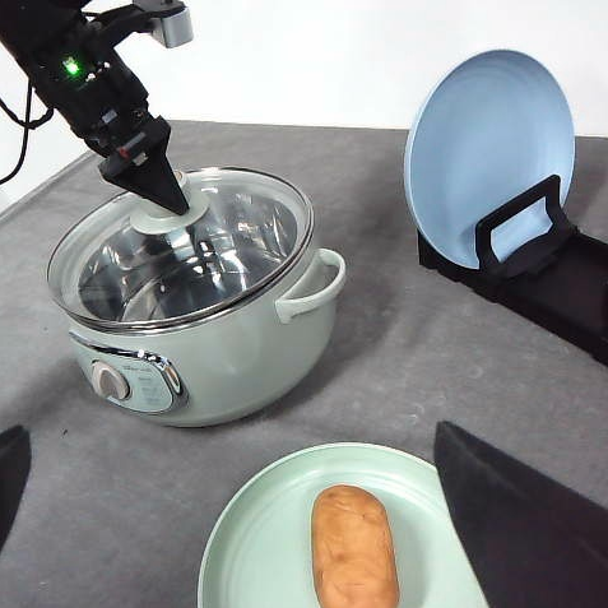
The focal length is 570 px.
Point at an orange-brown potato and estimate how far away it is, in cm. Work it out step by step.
Position in the image: (353, 553)
Endpoints: (312, 548), (393, 548)
Size in the image = 393 - 312 = 81 px
True size ~ 5.0 cm
Depth = focal length * true size / size in the image = 570 * 5.0 / 81 = 35.2 cm
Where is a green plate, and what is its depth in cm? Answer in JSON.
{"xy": [256, 561], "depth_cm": 41.2}
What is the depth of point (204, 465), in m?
0.494
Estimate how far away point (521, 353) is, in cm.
49.8
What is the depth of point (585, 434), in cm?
43.0
